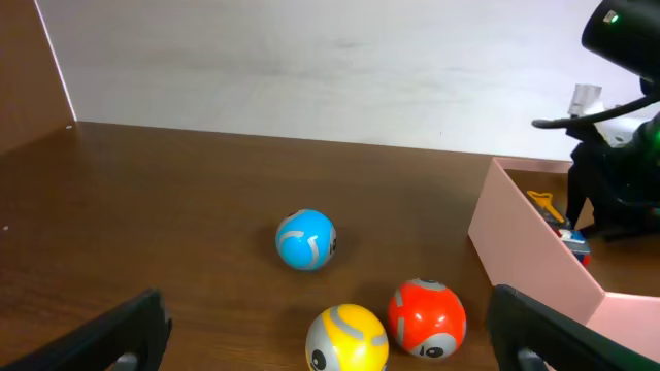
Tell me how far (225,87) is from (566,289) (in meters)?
0.582

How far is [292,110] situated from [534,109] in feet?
1.401

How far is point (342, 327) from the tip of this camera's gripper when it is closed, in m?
0.145

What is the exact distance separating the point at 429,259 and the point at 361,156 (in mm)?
265

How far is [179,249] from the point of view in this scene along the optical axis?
0.364m

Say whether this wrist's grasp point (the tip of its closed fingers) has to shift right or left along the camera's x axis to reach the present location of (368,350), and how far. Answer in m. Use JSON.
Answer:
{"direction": "right", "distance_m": 0.026}

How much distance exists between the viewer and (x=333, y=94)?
59.9 cm

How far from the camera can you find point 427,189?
500 mm

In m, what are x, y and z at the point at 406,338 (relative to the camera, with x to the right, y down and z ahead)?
(0.058, 0.115, 0.252)

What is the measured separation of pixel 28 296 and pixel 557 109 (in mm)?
754

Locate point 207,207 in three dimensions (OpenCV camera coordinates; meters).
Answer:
(-0.160, 0.027, 0.436)

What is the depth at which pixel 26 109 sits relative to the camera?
0.571 metres

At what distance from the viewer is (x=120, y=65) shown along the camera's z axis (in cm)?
61.5

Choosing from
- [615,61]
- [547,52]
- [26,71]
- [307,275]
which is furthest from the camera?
[26,71]

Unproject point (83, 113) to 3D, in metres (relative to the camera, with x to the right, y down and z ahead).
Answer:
(-0.502, -0.148, 0.672)

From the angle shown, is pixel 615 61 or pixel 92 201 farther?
pixel 92 201

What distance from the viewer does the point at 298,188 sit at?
0.487m

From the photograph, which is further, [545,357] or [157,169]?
[157,169]

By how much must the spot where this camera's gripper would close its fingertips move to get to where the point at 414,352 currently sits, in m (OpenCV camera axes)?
(0.064, 0.093, 0.158)

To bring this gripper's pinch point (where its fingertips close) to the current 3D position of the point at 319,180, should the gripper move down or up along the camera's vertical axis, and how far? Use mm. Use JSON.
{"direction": "up", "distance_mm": 42}

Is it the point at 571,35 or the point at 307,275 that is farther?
the point at 571,35

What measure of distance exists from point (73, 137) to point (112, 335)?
0.696 metres

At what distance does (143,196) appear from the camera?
17.76 inches

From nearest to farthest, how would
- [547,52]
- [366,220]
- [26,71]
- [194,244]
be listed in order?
[194,244]
[366,220]
[547,52]
[26,71]

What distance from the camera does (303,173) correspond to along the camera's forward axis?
52.5 centimetres

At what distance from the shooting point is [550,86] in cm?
55.3

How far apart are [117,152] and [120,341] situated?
1.946 feet
